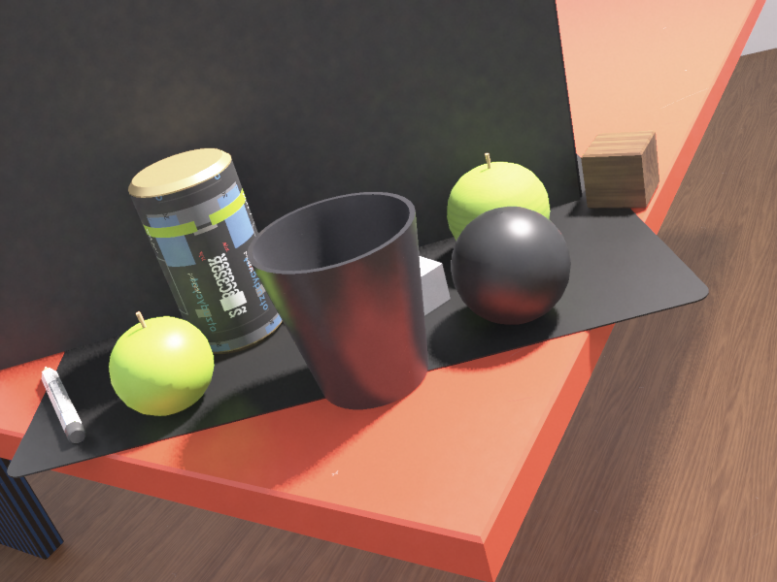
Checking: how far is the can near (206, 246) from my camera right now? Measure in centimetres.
Depth: 48.9 centimetres.

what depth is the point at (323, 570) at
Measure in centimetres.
The point at (323, 570) sits about 146.4 centimetres away.

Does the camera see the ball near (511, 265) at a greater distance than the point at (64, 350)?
no

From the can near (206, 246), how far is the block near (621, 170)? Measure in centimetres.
Around 28.7 centimetres, point to point.

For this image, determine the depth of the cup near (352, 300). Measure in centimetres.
The camera is 39.5 centimetres from the cup near (352, 300).

